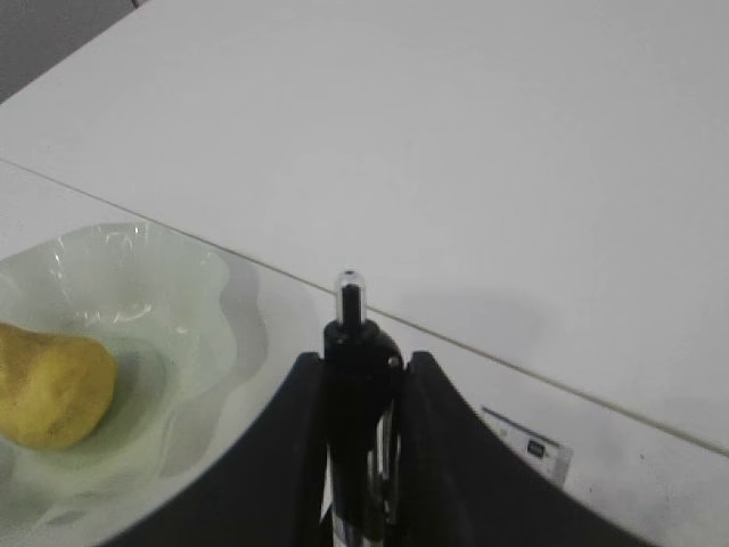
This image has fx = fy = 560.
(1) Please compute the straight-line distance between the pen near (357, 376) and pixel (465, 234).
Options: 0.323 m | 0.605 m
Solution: 0.323 m
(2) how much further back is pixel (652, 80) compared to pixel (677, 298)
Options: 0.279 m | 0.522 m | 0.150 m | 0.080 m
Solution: 0.150 m
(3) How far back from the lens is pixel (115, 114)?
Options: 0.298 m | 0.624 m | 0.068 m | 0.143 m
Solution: 0.624 m
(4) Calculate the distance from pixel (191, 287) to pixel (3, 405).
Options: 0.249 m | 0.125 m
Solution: 0.125 m
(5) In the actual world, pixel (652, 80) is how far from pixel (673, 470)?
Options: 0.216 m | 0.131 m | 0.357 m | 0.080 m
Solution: 0.357 m
